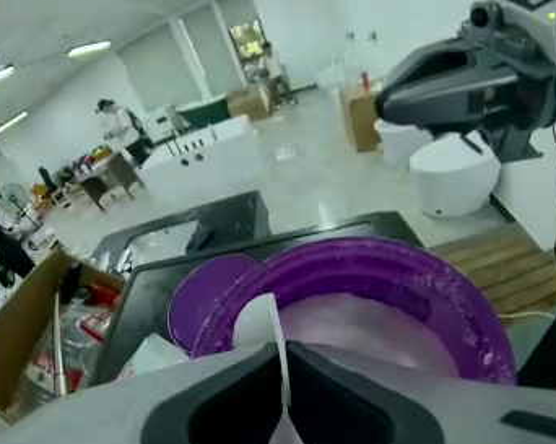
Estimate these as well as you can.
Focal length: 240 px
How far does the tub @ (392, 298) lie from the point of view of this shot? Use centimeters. Maybe 16.5 centimeters.
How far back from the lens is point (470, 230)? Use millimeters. 1495 millimeters from the camera.
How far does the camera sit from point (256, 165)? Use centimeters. Its depth is about 281.2 centimeters.
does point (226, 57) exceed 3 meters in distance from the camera yes
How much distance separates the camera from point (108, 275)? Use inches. 28.2 inches.
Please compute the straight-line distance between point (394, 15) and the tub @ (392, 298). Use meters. Looks like 3.337 meters.
